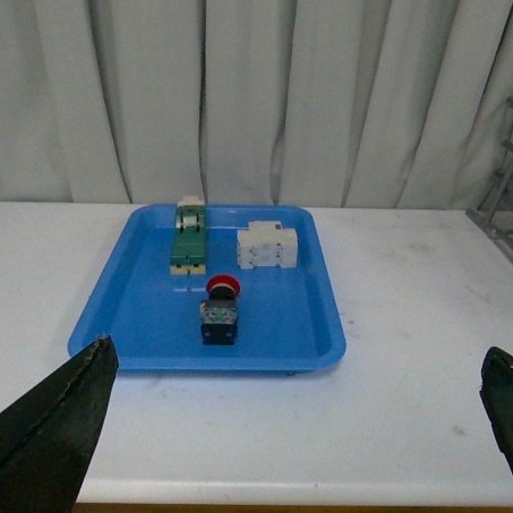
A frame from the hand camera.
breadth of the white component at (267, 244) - 8cm.
